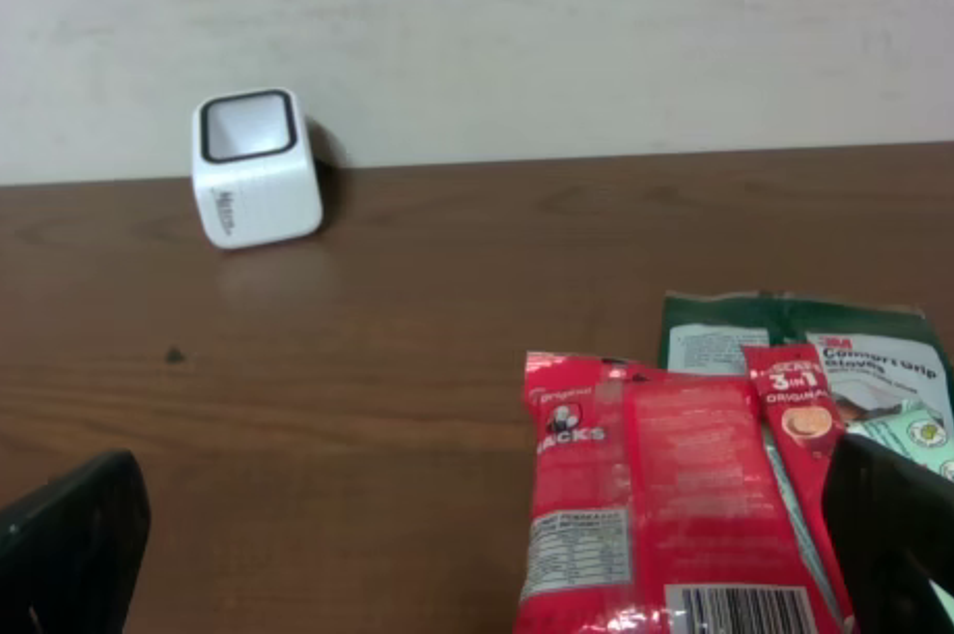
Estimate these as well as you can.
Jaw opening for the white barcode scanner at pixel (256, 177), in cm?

Roughly 8.5 cm.

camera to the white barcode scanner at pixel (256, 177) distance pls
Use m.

0.481 m or so.

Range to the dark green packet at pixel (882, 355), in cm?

About 33.2 cm.

